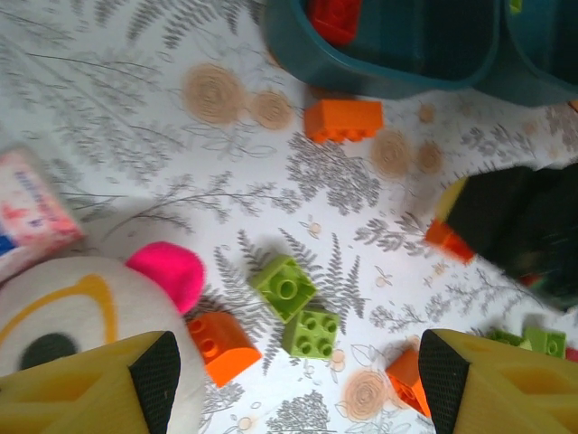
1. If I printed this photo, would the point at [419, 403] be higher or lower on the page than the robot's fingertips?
lower
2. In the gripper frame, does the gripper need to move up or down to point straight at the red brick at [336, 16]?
up
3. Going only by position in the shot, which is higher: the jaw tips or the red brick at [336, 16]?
the red brick at [336, 16]
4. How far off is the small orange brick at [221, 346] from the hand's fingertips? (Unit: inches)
4.6 in
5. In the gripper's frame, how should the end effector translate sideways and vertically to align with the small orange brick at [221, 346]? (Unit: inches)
left: 1.6 in / down: 3.1 in
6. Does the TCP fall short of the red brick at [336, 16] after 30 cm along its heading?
no
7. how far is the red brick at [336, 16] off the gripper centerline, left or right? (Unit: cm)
right: 2.8 cm
